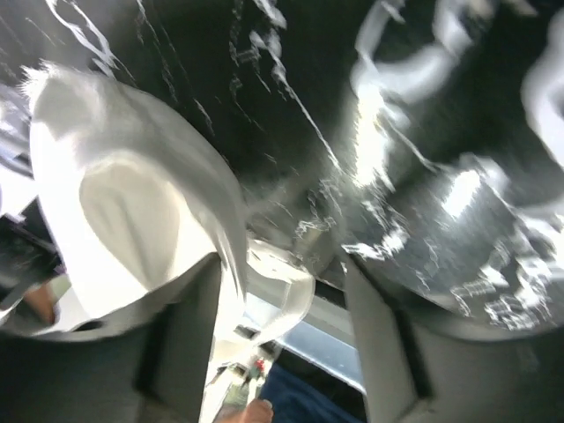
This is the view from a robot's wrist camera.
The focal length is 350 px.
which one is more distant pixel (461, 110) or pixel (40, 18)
pixel (40, 18)
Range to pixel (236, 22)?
97 mm
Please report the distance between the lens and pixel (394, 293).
97 mm
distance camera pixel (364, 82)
92 mm
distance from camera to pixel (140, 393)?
67 mm
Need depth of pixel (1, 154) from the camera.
493 mm
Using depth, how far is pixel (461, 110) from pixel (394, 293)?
51 mm
